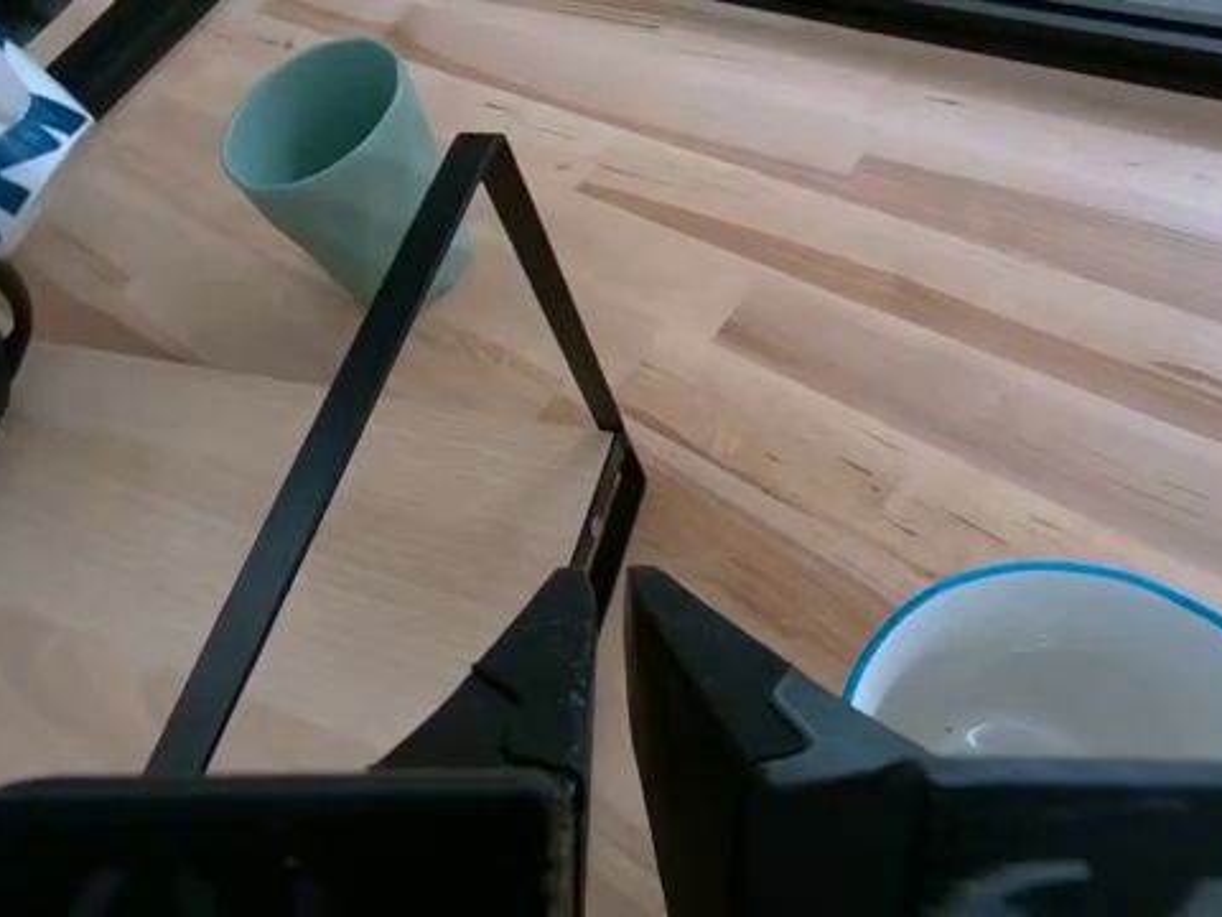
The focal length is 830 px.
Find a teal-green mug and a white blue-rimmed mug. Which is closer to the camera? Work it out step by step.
Teal-green mug: pixel (322, 92), depth: about 38.3 cm
White blue-rimmed mug: pixel (1045, 658), depth: about 19.6 cm
Depths: 19.6 < 38.3
Closer to the camera: white blue-rimmed mug
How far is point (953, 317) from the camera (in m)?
0.319
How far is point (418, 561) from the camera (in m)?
0.293
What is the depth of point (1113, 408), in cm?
28.4
